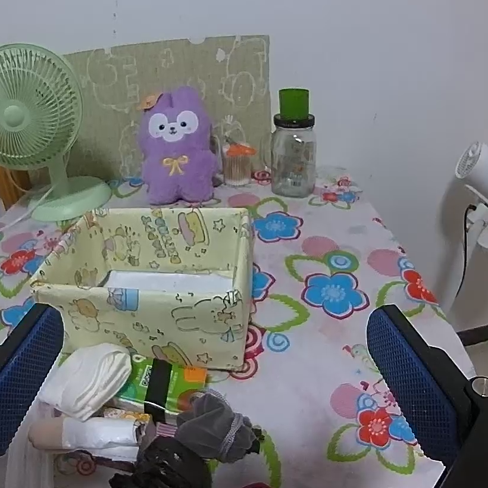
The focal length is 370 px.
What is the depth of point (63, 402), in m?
0.247
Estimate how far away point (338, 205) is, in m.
0.612
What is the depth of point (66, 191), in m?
0.684
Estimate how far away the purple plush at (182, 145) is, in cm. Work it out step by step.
Real span ≈ 12.5 cm
Endpoints: (142, 150), (209, 142)
Apparent span = sqrt((209 - 142)^2 + (150 - 142)^2) = 67 px
Distance from the camera = focal length * real span / apparent span = 370 * 12.5 / 67 = 69.0 cm
